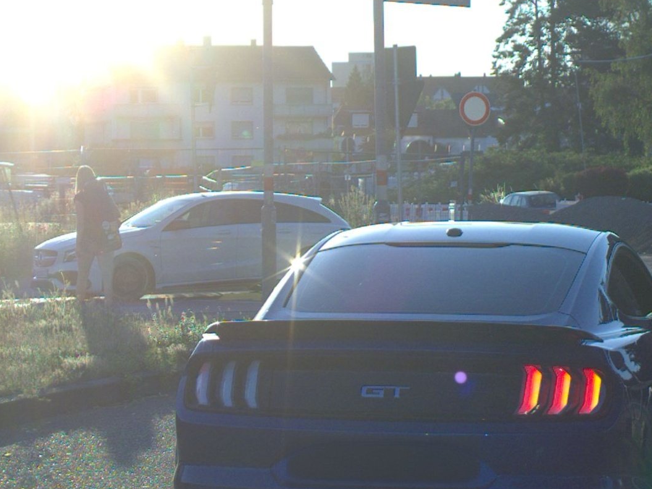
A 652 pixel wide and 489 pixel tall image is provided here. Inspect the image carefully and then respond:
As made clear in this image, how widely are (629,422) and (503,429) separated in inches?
17.8

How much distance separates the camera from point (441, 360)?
7.47m

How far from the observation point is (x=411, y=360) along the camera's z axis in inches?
292

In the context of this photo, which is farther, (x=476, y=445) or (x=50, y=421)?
(x=50, y=421)

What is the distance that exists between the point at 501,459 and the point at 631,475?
1.44ft

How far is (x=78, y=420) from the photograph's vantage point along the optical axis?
45.6 feet

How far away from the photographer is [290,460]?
7.06m

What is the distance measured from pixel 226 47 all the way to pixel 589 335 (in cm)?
2574

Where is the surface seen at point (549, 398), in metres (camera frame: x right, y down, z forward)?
(0.74, 0.51, 7.01)

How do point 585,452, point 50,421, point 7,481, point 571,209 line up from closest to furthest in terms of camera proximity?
1. point 585,452
2. point 7,481
3. point 50,421
4. point 571,209

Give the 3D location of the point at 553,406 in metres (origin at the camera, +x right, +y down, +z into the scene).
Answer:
(0.76, 0.54, 7.10)

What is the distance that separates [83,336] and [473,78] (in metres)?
19.8

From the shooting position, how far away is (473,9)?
21515 millimetres

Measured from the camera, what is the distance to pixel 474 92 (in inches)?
1467

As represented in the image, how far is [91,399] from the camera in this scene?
1444cm

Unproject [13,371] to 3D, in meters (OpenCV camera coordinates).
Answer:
(-2.35, 0.95, 15.95)

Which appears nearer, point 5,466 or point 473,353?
point 473,353

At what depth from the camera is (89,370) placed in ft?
52.2

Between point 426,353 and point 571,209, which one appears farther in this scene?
point 571,209

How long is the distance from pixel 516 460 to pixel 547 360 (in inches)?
23.7

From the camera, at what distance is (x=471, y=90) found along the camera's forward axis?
37.4 m

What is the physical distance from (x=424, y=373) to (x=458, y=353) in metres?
0.38

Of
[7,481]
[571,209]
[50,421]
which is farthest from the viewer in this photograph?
[571,209]
